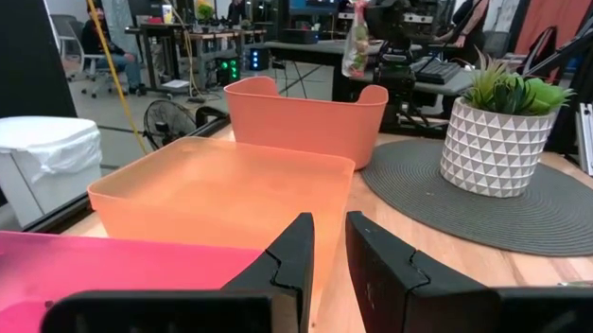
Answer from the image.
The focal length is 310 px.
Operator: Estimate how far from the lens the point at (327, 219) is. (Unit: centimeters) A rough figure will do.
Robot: 39 cm
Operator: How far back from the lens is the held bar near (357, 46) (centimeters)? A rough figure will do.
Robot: 50 cm
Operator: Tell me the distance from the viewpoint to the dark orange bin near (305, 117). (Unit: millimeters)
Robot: 475 mm
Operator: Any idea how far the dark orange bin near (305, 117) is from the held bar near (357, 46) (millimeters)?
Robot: 150 mm
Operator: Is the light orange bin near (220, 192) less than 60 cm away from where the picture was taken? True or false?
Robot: True
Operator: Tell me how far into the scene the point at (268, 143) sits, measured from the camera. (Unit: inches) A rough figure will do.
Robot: 20 in
